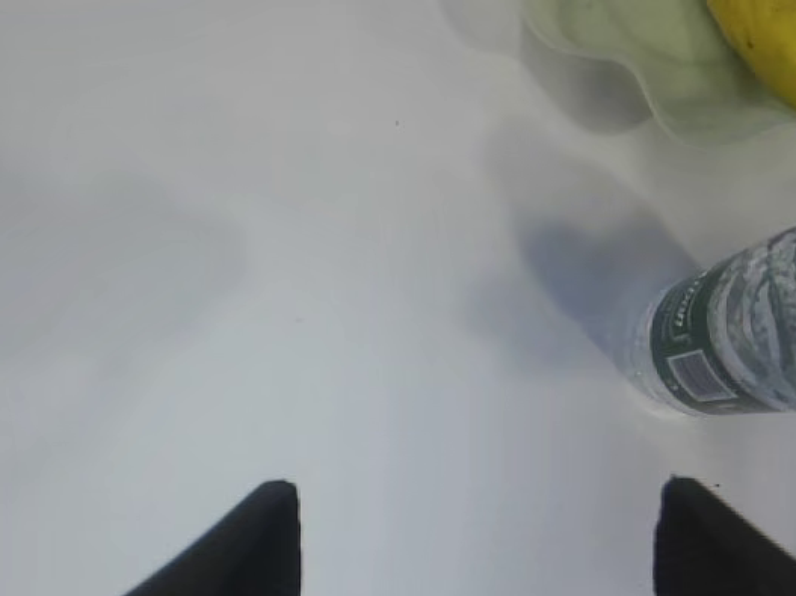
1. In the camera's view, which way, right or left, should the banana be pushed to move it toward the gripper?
Left.
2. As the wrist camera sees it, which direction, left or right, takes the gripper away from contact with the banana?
Left.
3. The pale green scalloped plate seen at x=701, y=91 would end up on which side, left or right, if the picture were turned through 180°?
Left.
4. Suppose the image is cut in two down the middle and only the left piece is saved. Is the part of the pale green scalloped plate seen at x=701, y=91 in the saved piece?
No.
